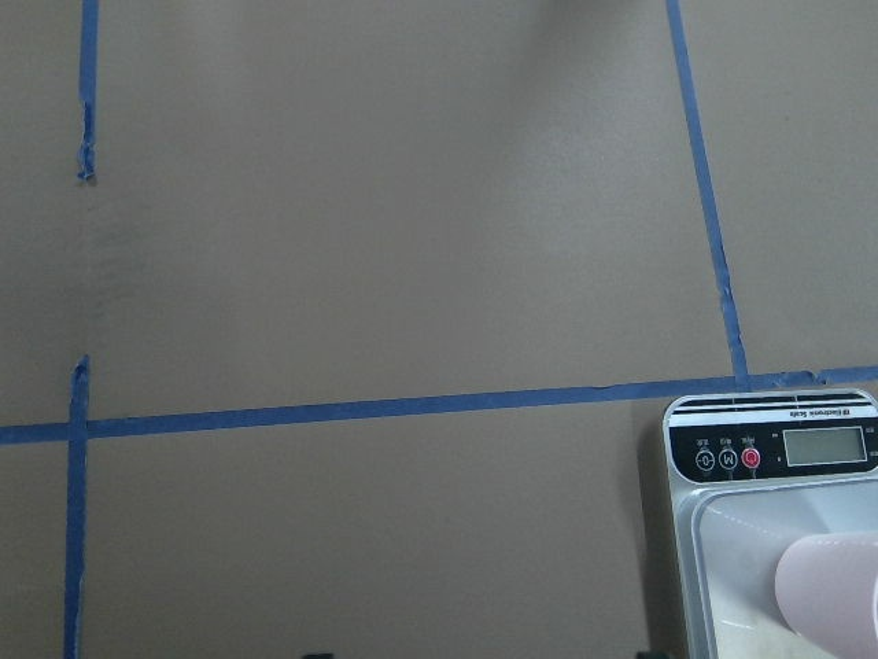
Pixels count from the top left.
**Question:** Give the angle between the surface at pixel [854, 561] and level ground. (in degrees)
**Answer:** 82°

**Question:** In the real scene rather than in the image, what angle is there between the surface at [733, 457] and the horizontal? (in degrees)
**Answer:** 0°

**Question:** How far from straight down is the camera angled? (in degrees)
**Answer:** 14°

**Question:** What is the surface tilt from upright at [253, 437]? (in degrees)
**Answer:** 90°

